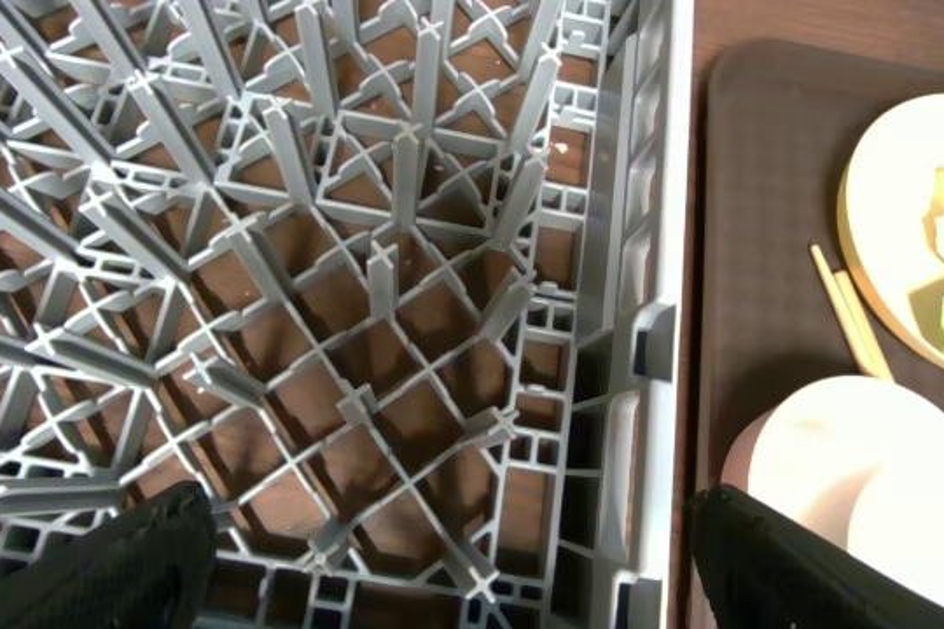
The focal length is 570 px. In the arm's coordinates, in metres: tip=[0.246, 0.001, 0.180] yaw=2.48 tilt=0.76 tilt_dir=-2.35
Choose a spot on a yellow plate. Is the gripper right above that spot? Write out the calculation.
Yellow plate: pixel (939, 131)
Where the gripper would land: (403, 497)
Error right in the image ~ 0.319 m
Error up in the image ~ 0.214 m
Image right, in the arm's axes = (cos(yaw), sin(yaw)) = (cos(2.48), sin(2.48)) = (-0.789, 0.614)
Image up, in the arm's axes = (-sin(yaw), cos(yaw)) = (-0.614, -0.789)
Move = error right * image right + error up * image up = 0.319 * (-0.789, 0.614) + 0.214 * (-0.614, -0.789) = (-0.383, 0.027) m
New position = tip + move = (0.246, 0.001) + (-0.383, 0.027) = (-0.137, 0.028) m
Length of the move = sqrt((-0.383)**2 + 0.027**2) = 0.384 m
Lined up (within 0.02 m)? 0.384 >= 0.02, so no
